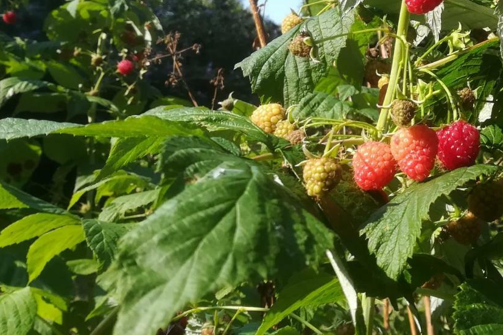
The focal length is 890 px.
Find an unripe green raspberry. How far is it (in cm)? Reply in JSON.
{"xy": [321, 175], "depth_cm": 29.8}
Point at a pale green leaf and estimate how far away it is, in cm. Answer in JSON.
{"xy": [410, 217], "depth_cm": 29.1}
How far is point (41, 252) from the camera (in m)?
0.457
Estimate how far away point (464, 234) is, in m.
0.374
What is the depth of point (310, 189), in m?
0.298
